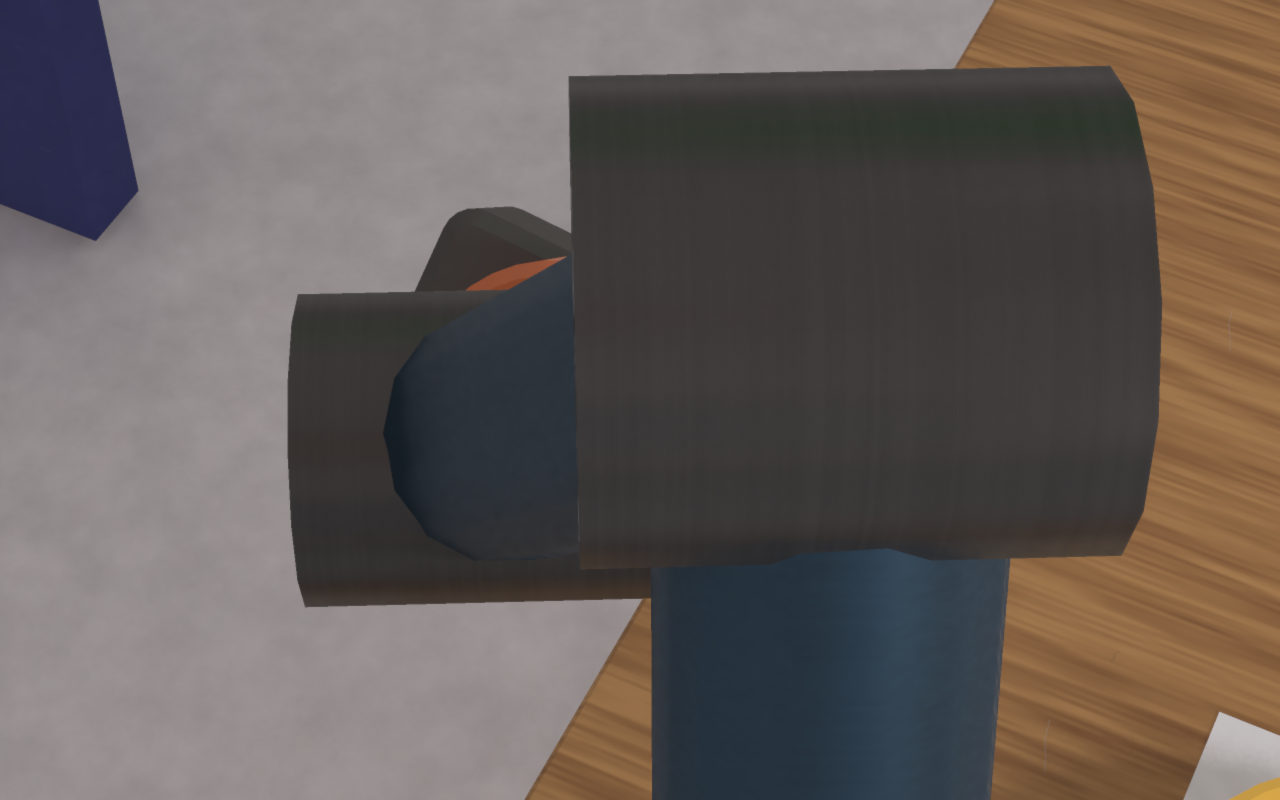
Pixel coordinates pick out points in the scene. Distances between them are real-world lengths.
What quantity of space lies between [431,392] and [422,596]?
0.06 meters

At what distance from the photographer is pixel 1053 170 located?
0.27 metres

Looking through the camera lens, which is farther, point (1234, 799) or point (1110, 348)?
point (1234, 799)

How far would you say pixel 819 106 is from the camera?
0.28 metres

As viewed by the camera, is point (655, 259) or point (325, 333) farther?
point (325, 333)

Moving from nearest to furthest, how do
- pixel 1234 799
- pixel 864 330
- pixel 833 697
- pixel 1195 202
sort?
1. pixel 864 330
2. pixel 833 697
3. pixel 1234 799
4. pixel 1195 202

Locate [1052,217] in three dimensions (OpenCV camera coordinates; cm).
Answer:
(4.4, -1.9, 26.6)

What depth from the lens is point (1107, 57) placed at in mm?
959

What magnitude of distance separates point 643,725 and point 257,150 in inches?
60.58

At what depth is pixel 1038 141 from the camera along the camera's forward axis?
0.890ft

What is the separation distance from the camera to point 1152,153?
927mm

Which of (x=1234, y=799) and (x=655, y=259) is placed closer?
(x=655, y=259)

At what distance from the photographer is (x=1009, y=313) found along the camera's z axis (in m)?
0.26

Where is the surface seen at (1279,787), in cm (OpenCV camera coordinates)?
(18.2, 11.0, 71.3)

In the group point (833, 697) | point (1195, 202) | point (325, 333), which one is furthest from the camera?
point (1195, 202)

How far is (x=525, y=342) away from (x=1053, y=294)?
0.10 metres

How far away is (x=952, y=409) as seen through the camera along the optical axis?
0.873 feet

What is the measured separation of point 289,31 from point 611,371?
6.960 feet

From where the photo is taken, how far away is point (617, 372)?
264mm

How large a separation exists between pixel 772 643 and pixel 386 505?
151 millimetres

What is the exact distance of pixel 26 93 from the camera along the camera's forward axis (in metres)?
2.04

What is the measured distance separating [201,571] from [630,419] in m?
1.72

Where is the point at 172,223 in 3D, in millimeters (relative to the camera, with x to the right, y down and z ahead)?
(-406, -153, 2178)
